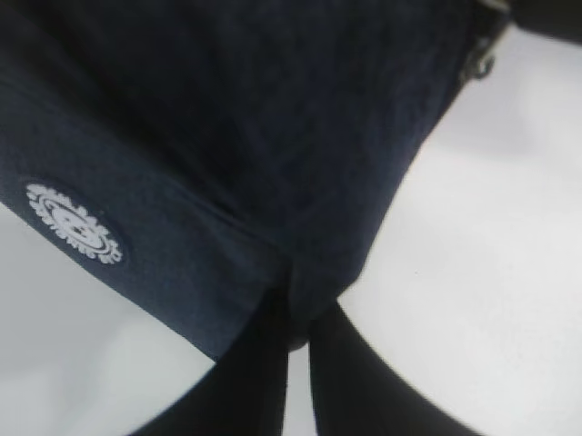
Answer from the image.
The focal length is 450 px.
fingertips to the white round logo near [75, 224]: 8 cm
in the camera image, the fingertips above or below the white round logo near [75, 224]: below
